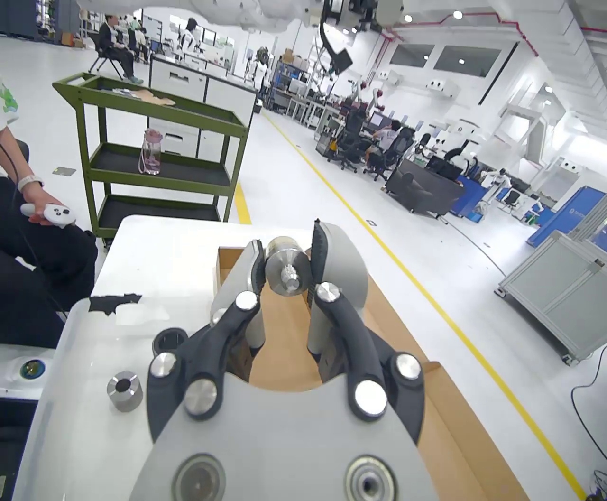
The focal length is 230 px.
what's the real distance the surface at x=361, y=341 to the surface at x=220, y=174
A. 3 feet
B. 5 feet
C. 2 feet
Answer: B. 5 feet
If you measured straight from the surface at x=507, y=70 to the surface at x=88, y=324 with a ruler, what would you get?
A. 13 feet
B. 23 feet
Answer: B. 23 feet
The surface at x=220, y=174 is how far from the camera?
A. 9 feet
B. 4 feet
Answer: B. 4 feet
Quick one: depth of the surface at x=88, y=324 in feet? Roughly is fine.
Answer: 1 foot.
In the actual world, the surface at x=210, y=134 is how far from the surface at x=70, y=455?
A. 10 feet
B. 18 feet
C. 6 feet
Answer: C. 6 feet
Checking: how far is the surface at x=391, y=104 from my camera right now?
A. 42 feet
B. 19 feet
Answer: B. 19 feet
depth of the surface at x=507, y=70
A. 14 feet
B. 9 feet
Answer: A. 14 feet
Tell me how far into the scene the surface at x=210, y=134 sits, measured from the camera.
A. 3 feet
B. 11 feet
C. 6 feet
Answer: C. 6 feet
